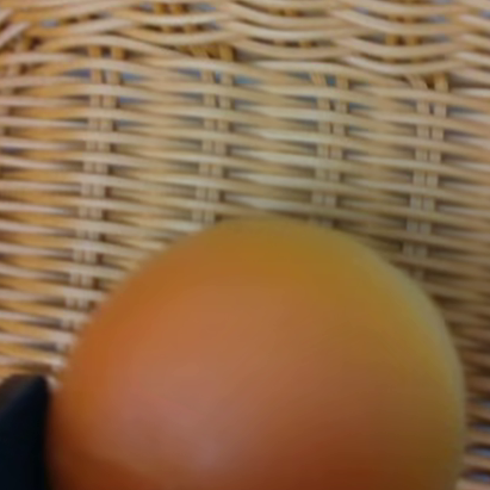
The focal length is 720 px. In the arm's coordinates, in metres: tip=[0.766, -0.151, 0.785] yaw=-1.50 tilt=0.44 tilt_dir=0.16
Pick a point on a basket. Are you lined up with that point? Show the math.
Basket: at (388, 111)
Spot straight below the gripper: (318, 406)
Gap right in the image: about 0.017 m
Gap up in the image: about 0.059 m
Image right, in the arm's axes = (cos(yaw), sin(yaw)) = (cos(-1.50), sin(-1.50)) = (0.071, -0.997)
Image up, in the arm's axes = (-sin(yaw), cos(yaw)) = (0.997, 0.071)
Move = gap right * image right + gap up * image up = 0.017 * (0.071, -0.997) + 0.059 * (0.997, 0.071) = (0.060, -0.013) m
Goal = tip + move = (0.766, -0.151) + (0.060, -0.013) = (0.826, -0.164) m
Length of the move = sqrt(0.060^2 + (-0.013)^2) = 0.061 m
Lined up (within 0.02 m)? 0.061 >= 0.02, so no
